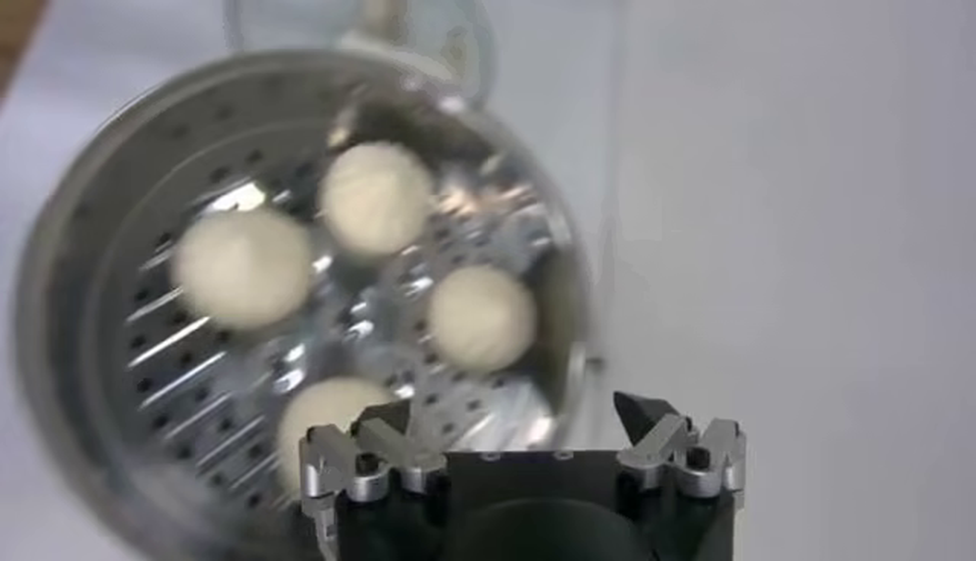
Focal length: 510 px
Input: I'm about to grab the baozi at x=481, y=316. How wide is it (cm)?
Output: Close to 7.4 centimeters.
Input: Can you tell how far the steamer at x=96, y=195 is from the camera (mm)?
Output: Roughly 257 millimeters.
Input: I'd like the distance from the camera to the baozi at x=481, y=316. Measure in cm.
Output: I'd estimate 32.4 centimeters.
